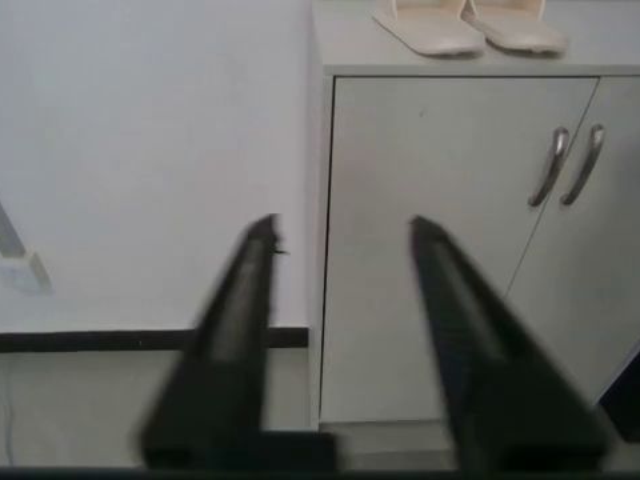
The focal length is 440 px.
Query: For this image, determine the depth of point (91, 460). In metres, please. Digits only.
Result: 0.774
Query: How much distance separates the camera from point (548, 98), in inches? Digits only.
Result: 15.8
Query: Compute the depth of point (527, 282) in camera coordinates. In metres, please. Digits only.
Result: 0.551
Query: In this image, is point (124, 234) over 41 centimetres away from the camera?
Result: yep
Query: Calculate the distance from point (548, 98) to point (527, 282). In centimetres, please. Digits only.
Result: 24.2
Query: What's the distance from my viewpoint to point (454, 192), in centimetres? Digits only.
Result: 45.6
